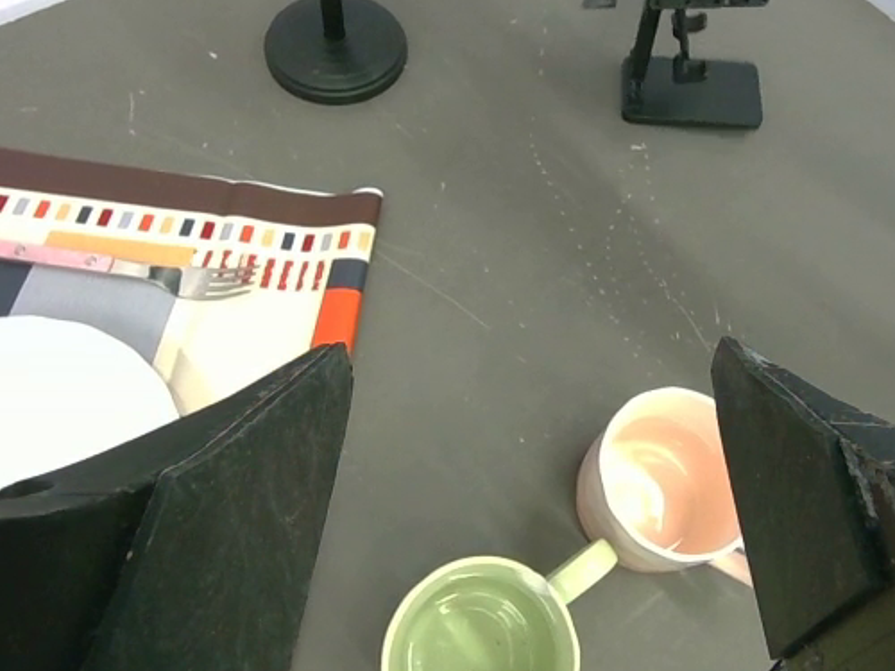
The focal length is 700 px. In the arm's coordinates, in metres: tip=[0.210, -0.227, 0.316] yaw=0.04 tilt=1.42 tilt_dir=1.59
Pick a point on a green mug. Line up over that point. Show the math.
Green mug: pixel (485, 630)
Going straight down, the gripper lands at: (470, 568)
Error right in the picture ≈ 0.010 m
Error up in the picture ≈ -0.032 m
Picture right, in the arm's axes = (cos(yaw), sin(yaw)) = (cos(0.04), sin(0.04)) = (0.999, 0.040)
Picture up, in the arm's axes = (-sin(yaw), cos(yaw)) = (-0.040, 0.999)
Move = error right · picture right + error up · picture up = 0.010 · (0.999, 0.040) + (-0.032) · (-0.040, 0.999) = (0.011, -0.032) m
Target = tip + move = (0.210, -0.227) + (0.011, -0.032) = (0.221, -0.259) m
Length of the move = √(0.011² + (-0.032)²) = 0.034 m
Lined up before the move (within 0.02 m)? 0.034 ≥ 0.02, so no
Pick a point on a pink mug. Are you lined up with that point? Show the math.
Pink mug: pixel (656, 500)
Going straight down, the gripper lands at: (470, 568)
Error right in the picture ≈ 0.112 m
Error up in the picture ≈ 0.041 m
Picture right, in the arm's axes = (cos(yaw), sin(yaw)) = (cos(0.04), sin(0.04)) = (0.999, 0.040)
Picture up, in the arm's axes = (-sin(yaw), cos(yaw)) = (-0.040, 0.999)
Move = error right · picture right + error up · picture up = 0.112 · (0.999, 0.040) + 0.041 · (-0.040, 0.999) = (0.110, 0.045) m
Target = tip + move = (0.210, -0.227) + (0.110, 0.045) = (0.320, -0.182) m
Length of the move = √(0.110² + 0.045²) = 0.119 m
Lined up (within 0.02 m)? 0.119 ≥ 0.02, so no
